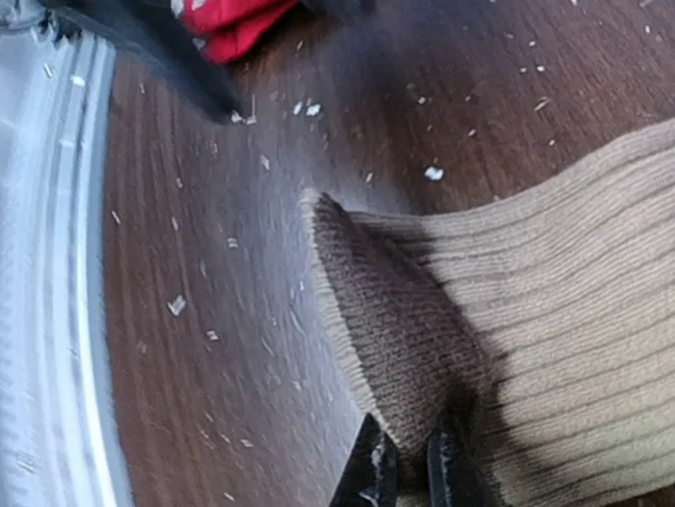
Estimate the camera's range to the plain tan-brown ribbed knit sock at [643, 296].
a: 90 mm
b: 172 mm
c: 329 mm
a
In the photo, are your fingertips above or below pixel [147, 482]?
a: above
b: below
a
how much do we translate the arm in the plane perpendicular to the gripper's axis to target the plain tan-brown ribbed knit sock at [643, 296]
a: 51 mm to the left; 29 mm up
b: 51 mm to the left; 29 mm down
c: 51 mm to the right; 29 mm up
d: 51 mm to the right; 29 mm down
c
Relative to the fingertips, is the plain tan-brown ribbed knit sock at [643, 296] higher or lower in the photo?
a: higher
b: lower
a
